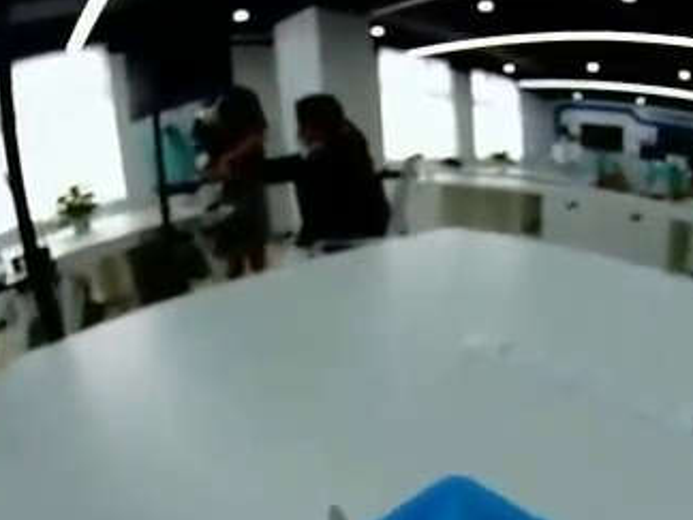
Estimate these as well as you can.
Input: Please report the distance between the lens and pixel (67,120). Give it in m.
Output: 3.400 m
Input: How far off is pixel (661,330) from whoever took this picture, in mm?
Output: 460 mm
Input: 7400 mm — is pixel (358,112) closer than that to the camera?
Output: yes
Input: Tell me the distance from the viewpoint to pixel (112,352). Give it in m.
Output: 0.492 m
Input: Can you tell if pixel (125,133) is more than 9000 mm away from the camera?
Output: no
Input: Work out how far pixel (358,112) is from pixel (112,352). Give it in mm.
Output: 3724 mm
